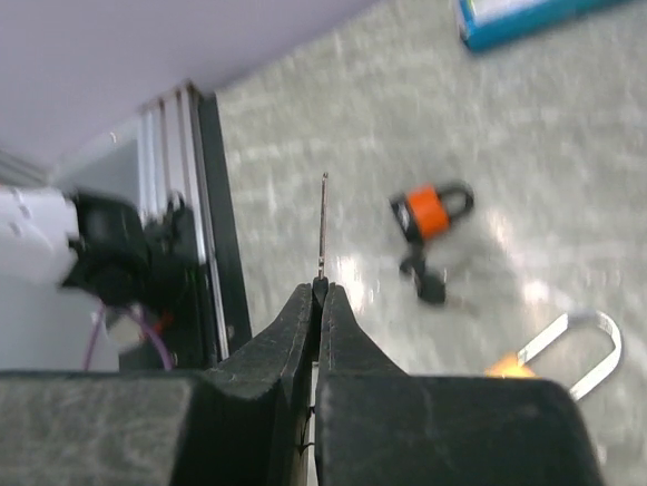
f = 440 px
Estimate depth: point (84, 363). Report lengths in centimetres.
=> 51.3 centimetres
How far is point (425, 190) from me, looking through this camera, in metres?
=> 0.397 metres
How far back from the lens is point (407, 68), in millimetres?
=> 480 millimetres
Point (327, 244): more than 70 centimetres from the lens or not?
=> No
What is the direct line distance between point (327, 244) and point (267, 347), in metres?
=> 0.352 metres
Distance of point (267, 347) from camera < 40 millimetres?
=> No
